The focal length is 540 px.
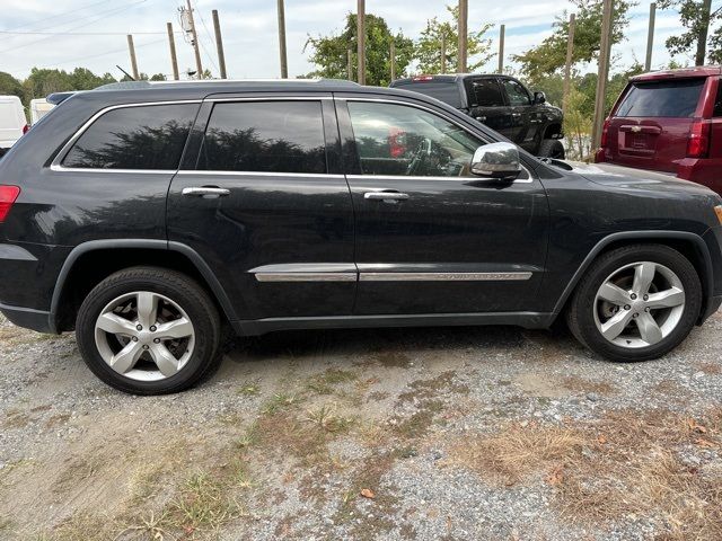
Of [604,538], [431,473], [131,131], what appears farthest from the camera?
[131,131]

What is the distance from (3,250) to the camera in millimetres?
2898

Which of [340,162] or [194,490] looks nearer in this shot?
[194,490]

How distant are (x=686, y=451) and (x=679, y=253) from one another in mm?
1349

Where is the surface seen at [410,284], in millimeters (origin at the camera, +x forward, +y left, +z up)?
(3105, -281, -81)

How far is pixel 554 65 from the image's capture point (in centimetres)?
3138

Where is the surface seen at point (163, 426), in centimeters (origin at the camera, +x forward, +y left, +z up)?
(284, 104, -82)

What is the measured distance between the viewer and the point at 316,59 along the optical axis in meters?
41.4

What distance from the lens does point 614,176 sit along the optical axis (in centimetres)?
335

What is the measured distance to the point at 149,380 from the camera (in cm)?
310

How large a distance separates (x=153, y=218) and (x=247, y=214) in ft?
1.61

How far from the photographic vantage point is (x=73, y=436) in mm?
2779

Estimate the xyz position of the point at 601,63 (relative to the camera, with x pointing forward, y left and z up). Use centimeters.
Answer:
(1169, -520, 447)

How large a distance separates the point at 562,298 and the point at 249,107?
7.01 ft

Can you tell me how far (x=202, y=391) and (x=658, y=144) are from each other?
515 cm

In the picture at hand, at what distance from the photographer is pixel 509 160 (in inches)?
116

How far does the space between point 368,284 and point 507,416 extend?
1023 millimetres

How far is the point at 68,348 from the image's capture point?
12.5ft

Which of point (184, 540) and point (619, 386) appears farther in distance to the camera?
point (619, 386)

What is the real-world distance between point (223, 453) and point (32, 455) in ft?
3.10

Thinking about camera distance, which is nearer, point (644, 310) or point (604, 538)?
point (604, 538)

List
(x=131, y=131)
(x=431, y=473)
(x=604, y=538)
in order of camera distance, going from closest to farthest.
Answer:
1. (x=604, y=538)
2. (x=431, y=473)
3. (x=131, y=131)

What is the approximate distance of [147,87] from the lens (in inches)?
121
